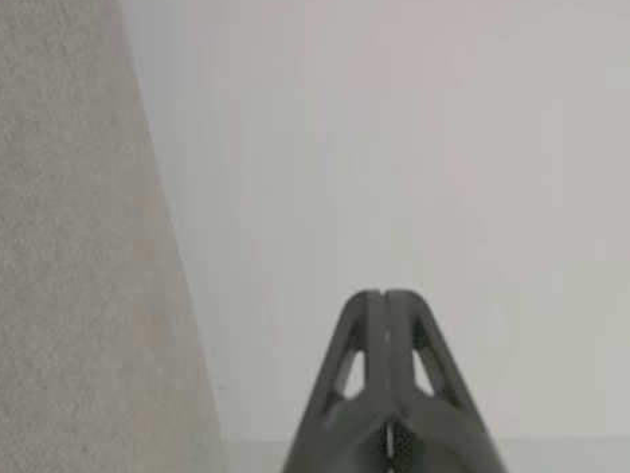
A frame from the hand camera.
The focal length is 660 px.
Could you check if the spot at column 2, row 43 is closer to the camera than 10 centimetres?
No.
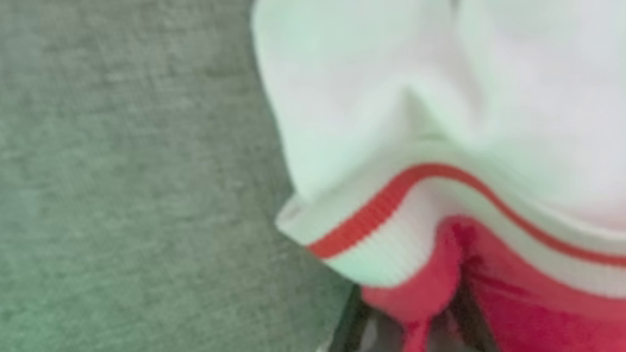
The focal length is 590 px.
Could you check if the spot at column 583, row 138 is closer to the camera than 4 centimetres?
No.
